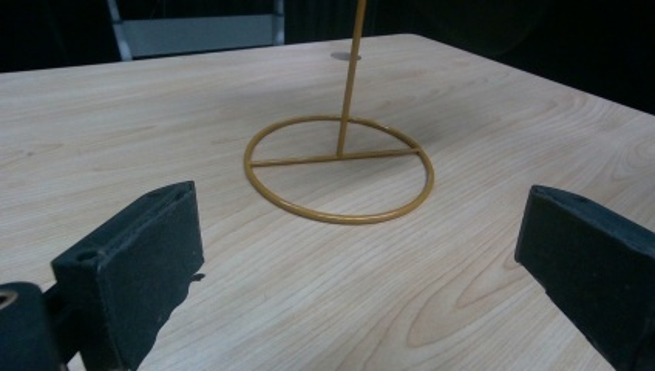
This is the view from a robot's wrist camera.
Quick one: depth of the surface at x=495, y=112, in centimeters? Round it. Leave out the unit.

41

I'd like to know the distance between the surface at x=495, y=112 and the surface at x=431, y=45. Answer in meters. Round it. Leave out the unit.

0.29

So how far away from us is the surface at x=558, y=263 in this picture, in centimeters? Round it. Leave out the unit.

8

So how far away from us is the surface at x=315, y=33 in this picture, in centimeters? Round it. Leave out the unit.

244

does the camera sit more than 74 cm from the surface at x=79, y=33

yep

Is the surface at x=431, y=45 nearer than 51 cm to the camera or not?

nope

